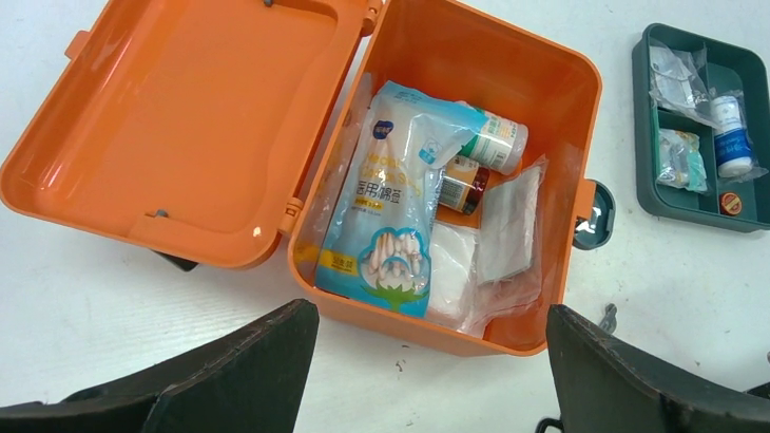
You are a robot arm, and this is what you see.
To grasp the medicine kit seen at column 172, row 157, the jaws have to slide left.
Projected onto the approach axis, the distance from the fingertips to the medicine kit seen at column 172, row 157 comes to 140 mm.
